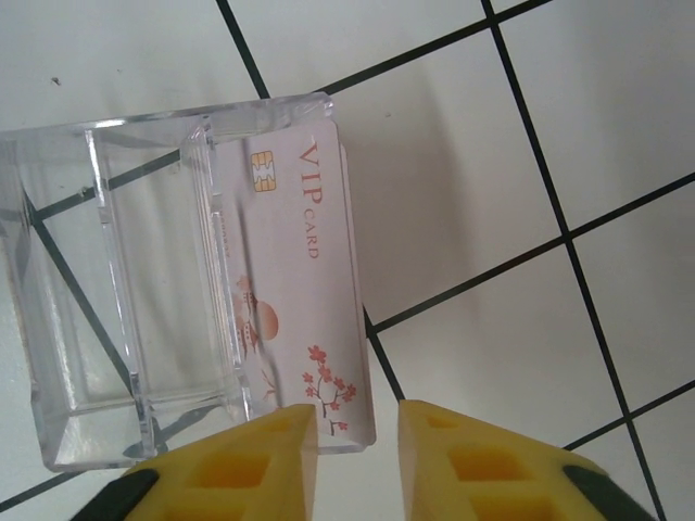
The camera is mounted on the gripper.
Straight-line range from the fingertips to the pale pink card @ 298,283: 0.046 m.
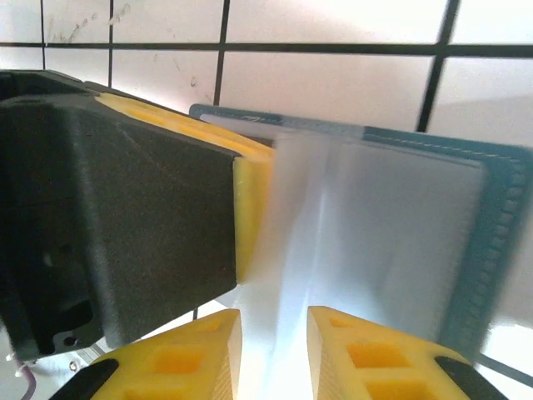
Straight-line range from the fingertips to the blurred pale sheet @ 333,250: 0.053 m.
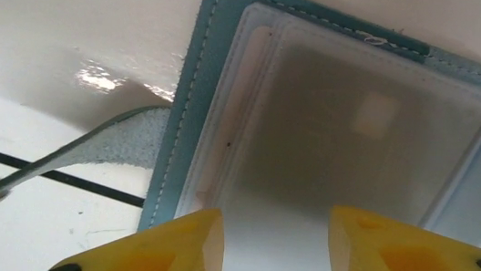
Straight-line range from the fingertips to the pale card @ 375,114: 0.039 m.
